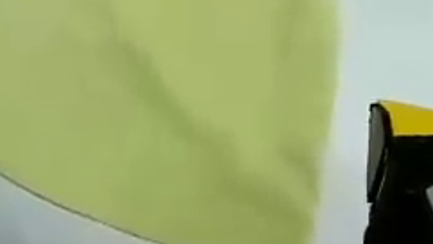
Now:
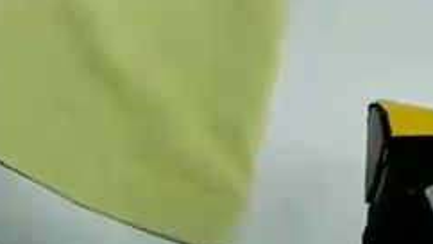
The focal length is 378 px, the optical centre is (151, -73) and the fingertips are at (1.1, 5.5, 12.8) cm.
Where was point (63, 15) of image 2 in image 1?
[94, 31]
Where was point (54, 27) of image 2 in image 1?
[84, 44]
